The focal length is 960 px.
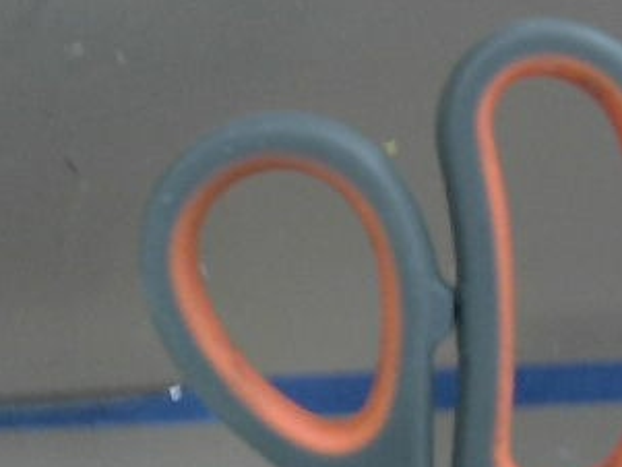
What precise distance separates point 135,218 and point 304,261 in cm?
3.9

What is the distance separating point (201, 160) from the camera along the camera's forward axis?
0.194 m

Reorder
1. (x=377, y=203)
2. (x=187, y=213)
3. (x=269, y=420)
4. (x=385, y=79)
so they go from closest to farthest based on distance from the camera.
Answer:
(x=269, y=420) < (x=377, y=203) < (x=187, y=213) < (x=385, y=79)

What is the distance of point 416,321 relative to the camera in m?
0.140

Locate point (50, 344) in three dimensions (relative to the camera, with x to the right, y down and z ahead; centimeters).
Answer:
(-5.9, 2.5, 21.9)

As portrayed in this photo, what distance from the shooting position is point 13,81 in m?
0.216

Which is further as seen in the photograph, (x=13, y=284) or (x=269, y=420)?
(x=13, y=284)

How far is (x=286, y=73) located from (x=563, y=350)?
0.292 ft

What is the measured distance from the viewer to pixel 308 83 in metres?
0.216

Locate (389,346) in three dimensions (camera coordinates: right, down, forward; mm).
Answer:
(12, 17, 142)

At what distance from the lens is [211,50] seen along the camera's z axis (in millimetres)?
215

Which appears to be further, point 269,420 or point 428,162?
point 428,162

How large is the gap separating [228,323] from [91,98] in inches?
2.26

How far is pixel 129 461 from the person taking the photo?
22.1 cm

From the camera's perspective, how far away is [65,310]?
21.9 centimetres

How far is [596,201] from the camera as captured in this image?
217 mm

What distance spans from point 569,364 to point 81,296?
113 mm

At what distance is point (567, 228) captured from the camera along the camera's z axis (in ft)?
0.714

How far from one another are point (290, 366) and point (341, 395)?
0.045 ft

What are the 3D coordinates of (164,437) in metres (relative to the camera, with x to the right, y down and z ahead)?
(-0.034, 0.047, 0.220)

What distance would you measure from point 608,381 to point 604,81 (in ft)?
0.227

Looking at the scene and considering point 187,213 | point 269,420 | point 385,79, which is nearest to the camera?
point 269,420
